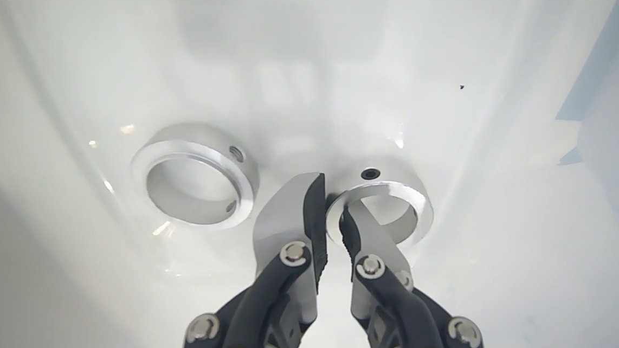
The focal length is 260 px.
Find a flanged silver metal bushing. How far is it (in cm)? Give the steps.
Pixel: (193, 171)
Edge pixels: (157, 133), (242, 221)
Span in the image = √((242 − 157)² + (221 − 133)²) = 122 px
Real span ≈ 4.7 cm
Depth = focal length × real span ÷ span in the image = 260 × 4.7 ÷ 122 = 10.0 cm
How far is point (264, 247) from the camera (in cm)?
9.4
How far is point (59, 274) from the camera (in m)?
0.155
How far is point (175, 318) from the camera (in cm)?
20.3
